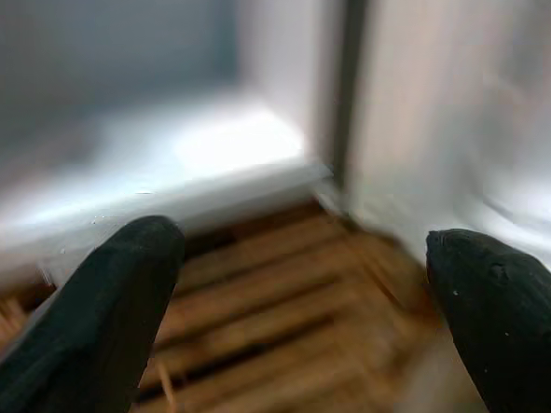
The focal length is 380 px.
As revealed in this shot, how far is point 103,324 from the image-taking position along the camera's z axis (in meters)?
0.06

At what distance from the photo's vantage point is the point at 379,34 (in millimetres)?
218

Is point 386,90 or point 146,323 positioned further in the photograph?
point 386,90

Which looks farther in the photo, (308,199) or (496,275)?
(308,199)

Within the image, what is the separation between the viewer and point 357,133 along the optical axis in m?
0.27

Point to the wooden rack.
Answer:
(256, 330)

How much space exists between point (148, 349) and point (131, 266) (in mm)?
23

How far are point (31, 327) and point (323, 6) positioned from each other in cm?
24.7

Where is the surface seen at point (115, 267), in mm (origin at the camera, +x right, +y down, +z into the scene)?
(-29, 11, 68)

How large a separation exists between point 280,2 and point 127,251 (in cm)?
27.5

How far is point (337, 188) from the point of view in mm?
313

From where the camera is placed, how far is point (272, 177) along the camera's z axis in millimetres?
304

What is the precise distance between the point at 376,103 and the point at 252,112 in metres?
0.13

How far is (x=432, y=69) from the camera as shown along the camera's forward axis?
0.630 ft

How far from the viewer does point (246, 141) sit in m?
0.32

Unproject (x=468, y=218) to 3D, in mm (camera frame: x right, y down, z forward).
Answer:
(108, 7, 212)

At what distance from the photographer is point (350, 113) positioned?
26.5 centimetres
